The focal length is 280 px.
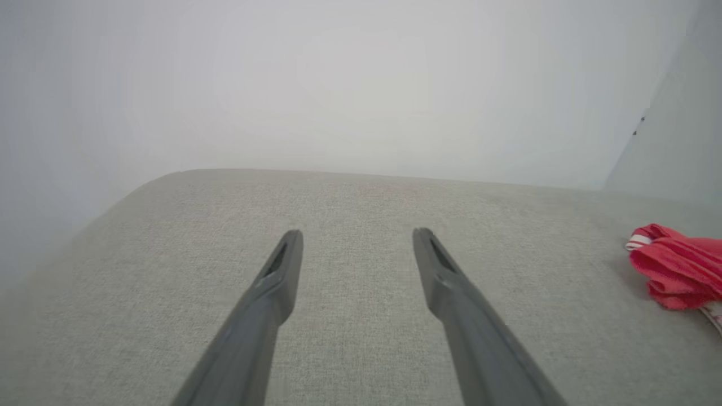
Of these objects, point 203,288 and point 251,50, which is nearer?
point 203,288

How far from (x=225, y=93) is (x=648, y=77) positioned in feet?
3.087

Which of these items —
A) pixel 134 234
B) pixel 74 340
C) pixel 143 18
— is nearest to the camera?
pixel 74 340

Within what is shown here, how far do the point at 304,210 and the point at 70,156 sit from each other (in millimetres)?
669

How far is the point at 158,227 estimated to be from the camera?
13.26 inches

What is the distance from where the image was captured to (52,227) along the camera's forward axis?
0.721 meters

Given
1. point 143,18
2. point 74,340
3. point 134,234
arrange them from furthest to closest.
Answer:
point 143,18
point 134,234
point 74,340

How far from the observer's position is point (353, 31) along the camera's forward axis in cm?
53.5

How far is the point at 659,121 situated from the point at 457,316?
0.946 meters

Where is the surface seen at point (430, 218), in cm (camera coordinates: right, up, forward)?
(9.0, -3.4, 35.8)

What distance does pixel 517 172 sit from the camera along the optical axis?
2.291 ft

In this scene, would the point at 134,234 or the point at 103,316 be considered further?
the point at 134,234

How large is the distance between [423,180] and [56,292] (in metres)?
0.472

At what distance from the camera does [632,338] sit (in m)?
0.226

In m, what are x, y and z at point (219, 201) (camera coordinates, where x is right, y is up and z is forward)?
(-0.194, -0.014, 0.387)

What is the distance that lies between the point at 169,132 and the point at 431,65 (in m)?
0.582

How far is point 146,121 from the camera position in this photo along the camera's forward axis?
59.9 centimetres

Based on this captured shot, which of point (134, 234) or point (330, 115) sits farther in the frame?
point (330, 115)

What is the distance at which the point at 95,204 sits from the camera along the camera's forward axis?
69.3cm

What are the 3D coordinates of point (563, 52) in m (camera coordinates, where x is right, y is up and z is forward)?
(0.429, 0.293, 0.573)

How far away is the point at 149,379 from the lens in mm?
186

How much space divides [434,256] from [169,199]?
430 mm

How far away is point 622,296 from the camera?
262 mm
